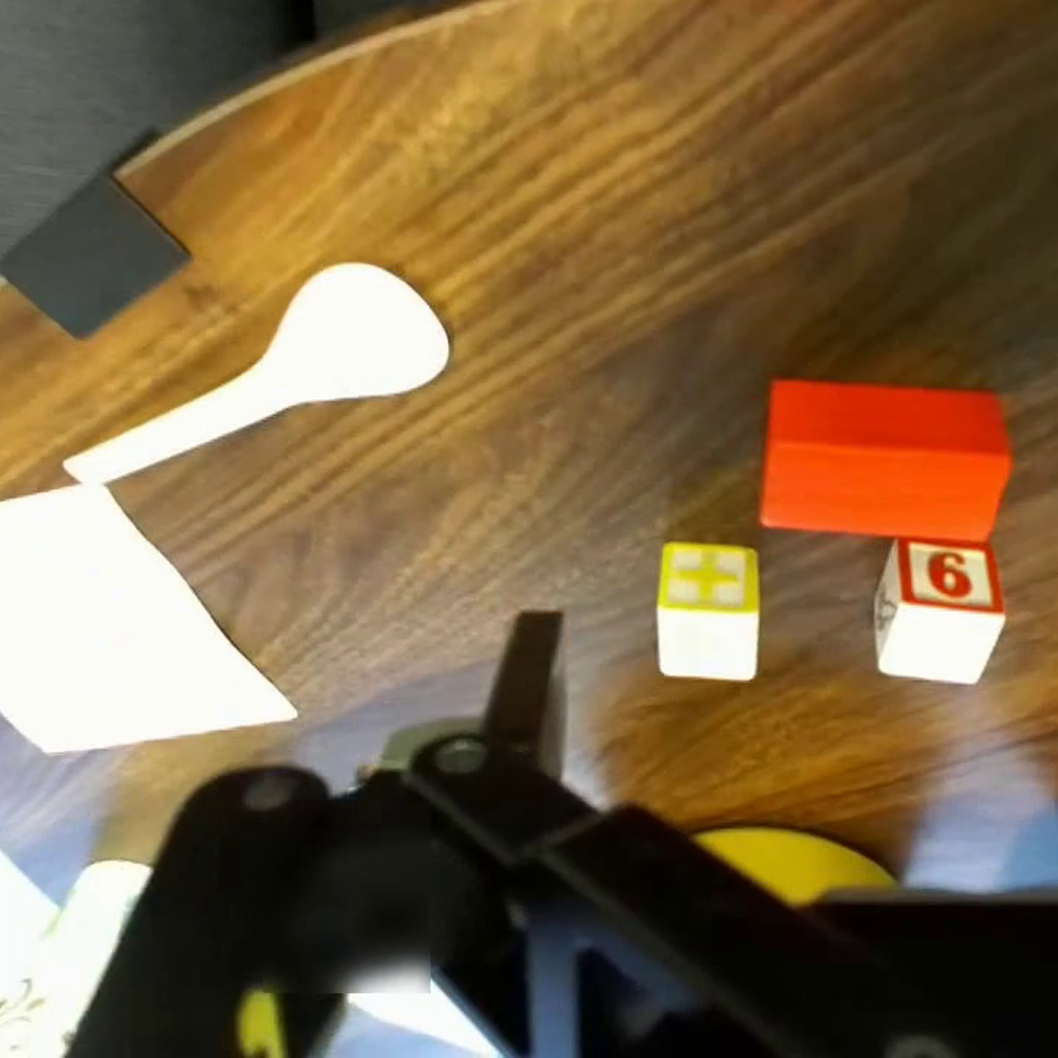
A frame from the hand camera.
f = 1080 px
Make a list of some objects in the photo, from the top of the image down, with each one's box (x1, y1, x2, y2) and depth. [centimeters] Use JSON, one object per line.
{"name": "dark gray block", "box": [0, 173, 188, 338], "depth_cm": 28.1}
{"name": "white plastic spoon", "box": [65, 263, 450, 483], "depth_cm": 28.1}
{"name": "red rectangular block", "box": [761, 381, 1011, 541], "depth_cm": 26.7}
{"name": "white toy block", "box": [874, 539, 1005, 683], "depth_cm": 30.4}
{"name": "white toy block", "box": [657, 542, 760, 680], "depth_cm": 31.7}

